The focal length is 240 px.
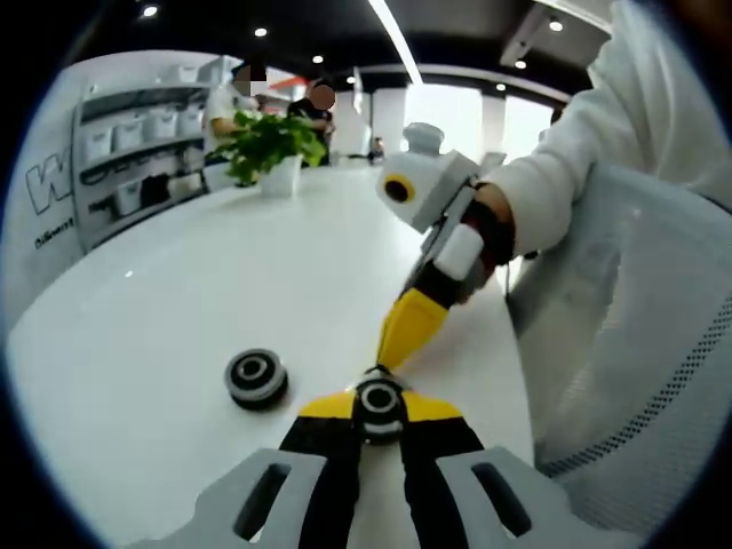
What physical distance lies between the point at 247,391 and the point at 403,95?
5.48 metres

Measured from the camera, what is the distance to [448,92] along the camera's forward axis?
11.854 ft

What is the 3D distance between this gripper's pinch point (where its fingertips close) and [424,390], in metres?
0.04

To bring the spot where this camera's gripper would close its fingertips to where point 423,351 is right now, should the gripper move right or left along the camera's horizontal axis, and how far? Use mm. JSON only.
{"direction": "right", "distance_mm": 34}

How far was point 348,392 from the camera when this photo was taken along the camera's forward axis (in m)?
0.11

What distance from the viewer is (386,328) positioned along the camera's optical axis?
0.14 metres

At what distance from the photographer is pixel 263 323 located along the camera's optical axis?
7.81 inches

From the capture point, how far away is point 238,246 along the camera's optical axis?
0.35 metres

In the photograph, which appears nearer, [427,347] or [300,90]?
[427,347]

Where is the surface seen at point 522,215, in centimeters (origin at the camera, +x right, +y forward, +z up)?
(12.3, 17.0, 5.4)

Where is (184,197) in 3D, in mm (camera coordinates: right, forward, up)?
(-1811, 1704, 794)

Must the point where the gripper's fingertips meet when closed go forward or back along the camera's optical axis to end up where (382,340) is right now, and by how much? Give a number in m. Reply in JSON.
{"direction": "forward", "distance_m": 0.025}

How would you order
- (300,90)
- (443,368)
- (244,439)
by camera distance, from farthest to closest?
(300,90), (443,368), (244,439)

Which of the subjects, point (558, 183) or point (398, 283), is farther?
point (398, 283)

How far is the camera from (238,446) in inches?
3.95

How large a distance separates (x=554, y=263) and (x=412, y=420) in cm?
21.4

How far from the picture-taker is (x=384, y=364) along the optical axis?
133 mm

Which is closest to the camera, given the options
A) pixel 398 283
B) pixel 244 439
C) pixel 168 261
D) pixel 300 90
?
pixel 244 439

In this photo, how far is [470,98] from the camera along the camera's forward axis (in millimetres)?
3544

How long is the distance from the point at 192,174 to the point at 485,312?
2.80m

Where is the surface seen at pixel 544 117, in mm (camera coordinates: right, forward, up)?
(3431, 3119, 3272)

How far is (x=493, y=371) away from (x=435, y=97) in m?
5.31

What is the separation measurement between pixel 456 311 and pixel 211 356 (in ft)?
0.73

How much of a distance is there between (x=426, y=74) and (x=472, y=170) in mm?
5316

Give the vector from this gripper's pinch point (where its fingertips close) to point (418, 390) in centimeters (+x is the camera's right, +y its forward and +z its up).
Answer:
(2.5, 3.0, -1.4)

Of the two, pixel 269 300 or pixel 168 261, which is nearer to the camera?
pixel 269 300

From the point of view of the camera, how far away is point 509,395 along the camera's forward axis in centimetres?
13.6
